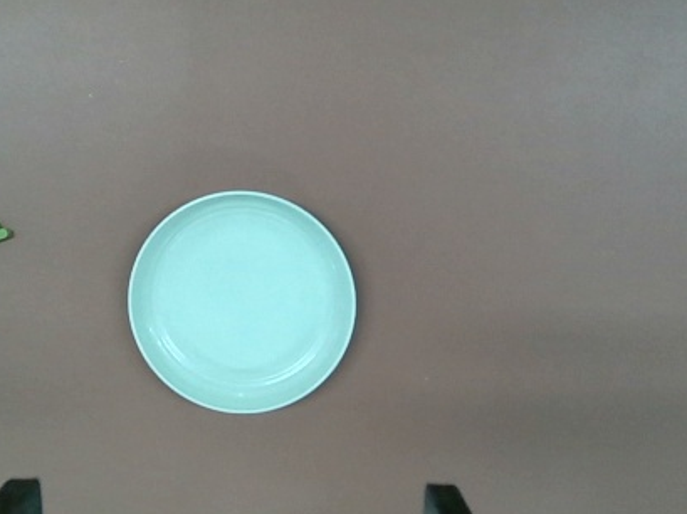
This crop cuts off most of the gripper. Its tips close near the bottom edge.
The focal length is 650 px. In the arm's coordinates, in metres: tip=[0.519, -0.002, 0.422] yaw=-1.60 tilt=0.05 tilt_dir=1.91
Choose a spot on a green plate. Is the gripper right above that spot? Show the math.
Green plate: at (242, 301)
Going straight down, the gripper lands at: (286, 265)
Offset right in the image ≈ -0.041 m
Offset up in the image ≈ -0.033 m
Image right, in the arm's axes = (cos(yaw), sin(yaw)) = (cos(-1.60), sin(-1.60)) = (-0.029, -1.000)
Image up, in the arm's axes = (-sin(yaw), cos(yaw)) = (1.000, -0.029)
Move = offset right × image right + offset up × image up = -0.041 × (-0.029, -1.000) + (-0.033) × (1.000, -0.029) = (-0.032, 0.042) m
New position = tip + move = (0.519, -0.002) + (-0.032, 0.042) = (0.487, 0.040) m
Length of the move = √((-0.032)² + 0.042²) = 0.053 m
Lined up (within 0.02 m)? 0.053 ≥ 0.02, so no
